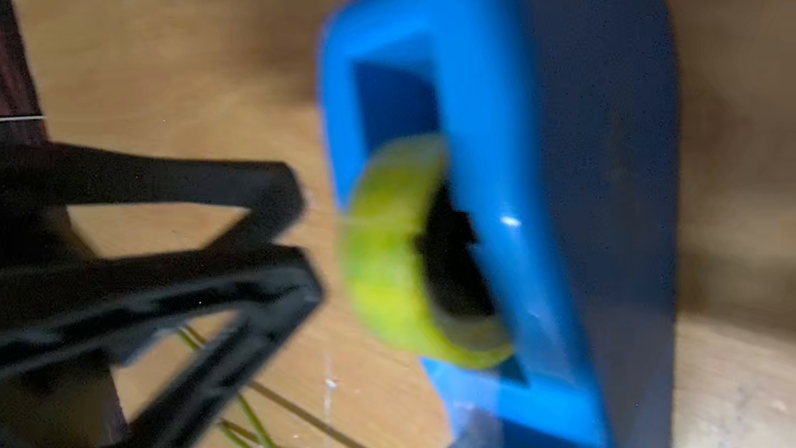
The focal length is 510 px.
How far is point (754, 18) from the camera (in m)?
0.090
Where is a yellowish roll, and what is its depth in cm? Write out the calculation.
Location: (393, 289)
Opposite edges: (375, 152), (443, 361)
Size in pixels = √((443 − 375)² + (361 − 152)²) = 220 px
Physical size ≈ 3.6 cm
Depth = focal length × physical size ÷ size in pixels = 510 × 3.6 ÷ 220 = 8.3 cm
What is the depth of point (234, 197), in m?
0.140
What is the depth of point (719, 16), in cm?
9.4
